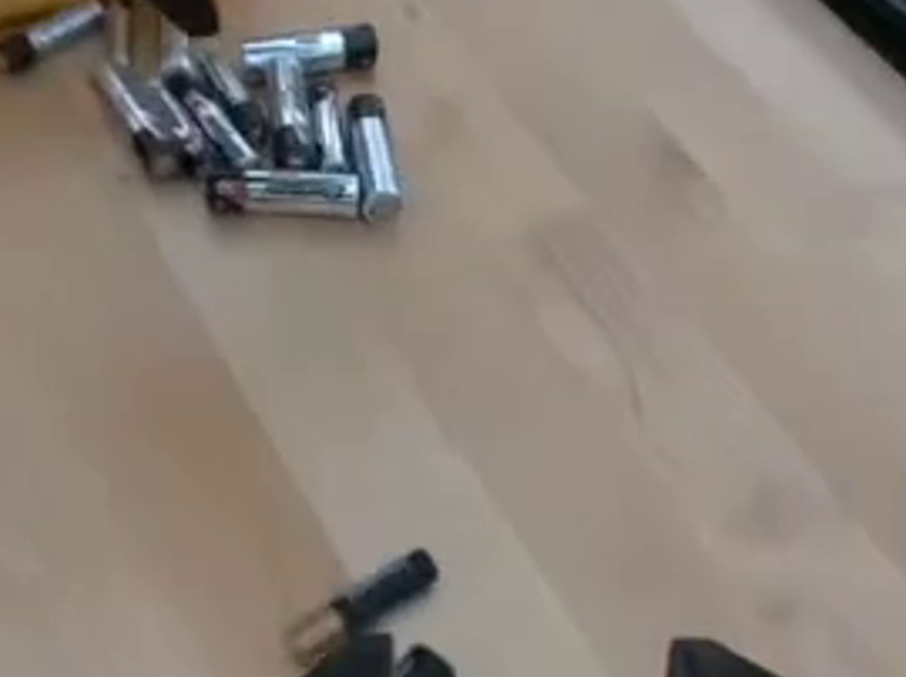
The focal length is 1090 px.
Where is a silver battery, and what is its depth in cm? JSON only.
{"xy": [263, 192], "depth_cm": 33.7}
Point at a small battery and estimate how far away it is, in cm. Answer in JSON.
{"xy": [337, 48], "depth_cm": 37.2}
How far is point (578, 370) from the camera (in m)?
0.32
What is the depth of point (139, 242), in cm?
32.7
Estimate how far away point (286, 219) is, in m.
0.34
